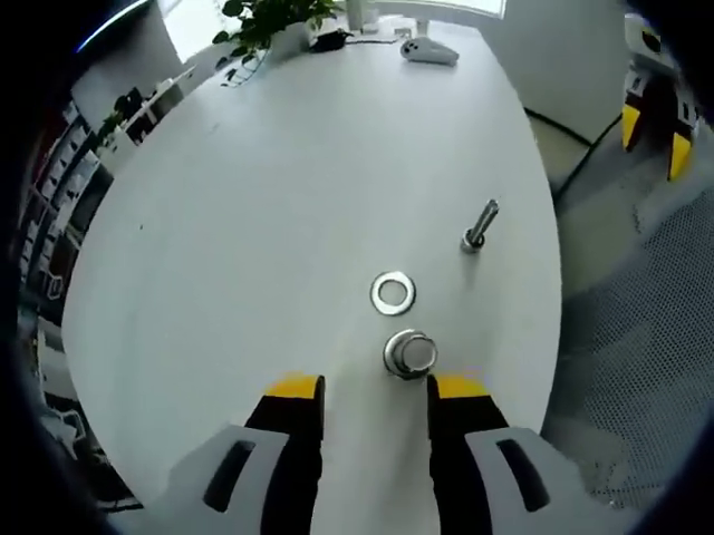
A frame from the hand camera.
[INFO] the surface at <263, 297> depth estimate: 8 inches
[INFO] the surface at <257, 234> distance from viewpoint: 9 inches
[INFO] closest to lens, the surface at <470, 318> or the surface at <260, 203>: the surface at <470, 318>
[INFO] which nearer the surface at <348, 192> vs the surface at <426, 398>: the surface at <426, 398>
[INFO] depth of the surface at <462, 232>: 8 inches
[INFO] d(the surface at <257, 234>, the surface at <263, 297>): 3 inches
